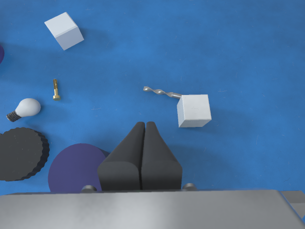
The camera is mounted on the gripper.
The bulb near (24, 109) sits 204 millimetres from the camera.
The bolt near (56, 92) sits 228 millimetres from the camera.
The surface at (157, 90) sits 236 millimetres from the camera.
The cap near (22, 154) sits 193 millimetres from the camera.
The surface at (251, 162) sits 214 millimetres from the camera.
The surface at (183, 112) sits 197 millimetres from the camera.
